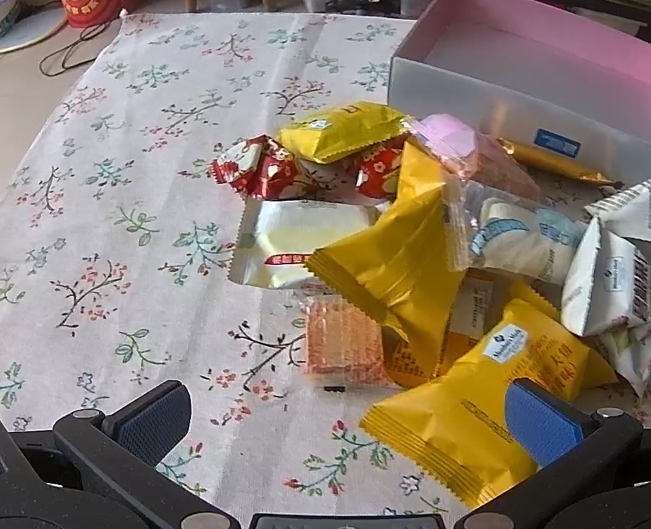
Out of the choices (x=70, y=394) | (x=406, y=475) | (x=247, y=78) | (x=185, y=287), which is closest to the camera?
(x=406, y=475)

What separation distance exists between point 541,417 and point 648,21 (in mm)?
1317

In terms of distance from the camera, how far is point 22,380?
0.226m

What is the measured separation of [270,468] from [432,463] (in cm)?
7.5

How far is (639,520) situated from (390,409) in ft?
0.429

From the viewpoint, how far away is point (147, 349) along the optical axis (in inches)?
9.41

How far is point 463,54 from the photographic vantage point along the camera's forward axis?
392 millimetres

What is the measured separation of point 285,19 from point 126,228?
0.936ft

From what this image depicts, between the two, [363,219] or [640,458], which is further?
[363,219]

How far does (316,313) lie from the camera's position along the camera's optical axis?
229mm

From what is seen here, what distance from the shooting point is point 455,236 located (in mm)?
210

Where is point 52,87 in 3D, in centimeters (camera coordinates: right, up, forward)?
(-67.7, 43.3, 99.7)

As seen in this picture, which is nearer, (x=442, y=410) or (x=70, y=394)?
(x=442, y=410)

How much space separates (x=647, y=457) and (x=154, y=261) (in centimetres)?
26.1

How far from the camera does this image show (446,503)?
0.617 ft

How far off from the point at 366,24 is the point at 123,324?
361 mm

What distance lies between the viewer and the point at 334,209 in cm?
26.9

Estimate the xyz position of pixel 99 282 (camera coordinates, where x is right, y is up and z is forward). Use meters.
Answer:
(-0.134, -0.011, 0.265)

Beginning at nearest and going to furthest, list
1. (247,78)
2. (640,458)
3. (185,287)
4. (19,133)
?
(640,458) → (185,287) → (247,78) → (19,133)

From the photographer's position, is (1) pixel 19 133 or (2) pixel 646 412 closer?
(2) pixel 646 412

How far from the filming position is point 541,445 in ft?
0.351

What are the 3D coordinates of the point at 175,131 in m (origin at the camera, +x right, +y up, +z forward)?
(-0.114, 0.101, 0.345)

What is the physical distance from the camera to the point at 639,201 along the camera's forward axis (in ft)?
0.738
